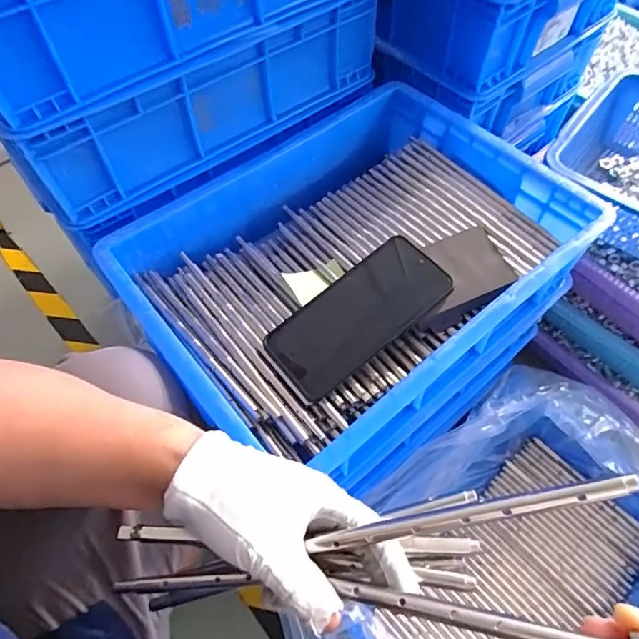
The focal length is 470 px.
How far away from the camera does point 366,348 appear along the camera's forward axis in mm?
392

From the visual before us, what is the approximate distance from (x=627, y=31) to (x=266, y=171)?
0.817 m

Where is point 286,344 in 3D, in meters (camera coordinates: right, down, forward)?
(-0.028, 0.021, 0.407)

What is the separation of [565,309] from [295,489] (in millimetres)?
575

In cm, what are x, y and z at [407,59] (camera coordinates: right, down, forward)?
(10.8, -31.8, 57.2)

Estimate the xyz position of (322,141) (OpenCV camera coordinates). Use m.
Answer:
(0.003, -0.200, 0.528)

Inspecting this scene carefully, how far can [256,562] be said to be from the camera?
0.230m

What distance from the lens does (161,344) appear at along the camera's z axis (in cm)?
38.4

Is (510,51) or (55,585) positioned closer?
(55,585)

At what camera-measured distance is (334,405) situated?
39.3cm

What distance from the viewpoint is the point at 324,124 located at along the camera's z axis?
524mm

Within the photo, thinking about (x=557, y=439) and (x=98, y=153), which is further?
(x=557, y=439)

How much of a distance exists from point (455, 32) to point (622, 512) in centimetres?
65.2

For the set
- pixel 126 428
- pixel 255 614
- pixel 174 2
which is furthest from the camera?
pixel 255 614

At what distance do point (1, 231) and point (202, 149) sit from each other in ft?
2.573

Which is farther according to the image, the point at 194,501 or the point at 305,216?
the point at 305,216

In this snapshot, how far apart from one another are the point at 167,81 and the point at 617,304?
22.71 inches

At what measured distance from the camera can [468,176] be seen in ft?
1.721

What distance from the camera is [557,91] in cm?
67.5

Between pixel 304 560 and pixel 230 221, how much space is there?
371 mm

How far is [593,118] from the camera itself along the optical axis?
614mm

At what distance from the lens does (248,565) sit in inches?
9.12

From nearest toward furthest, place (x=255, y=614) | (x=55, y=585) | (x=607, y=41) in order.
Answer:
(x=55, y=585) < (x=255, y=614) < (x=607, y=41)
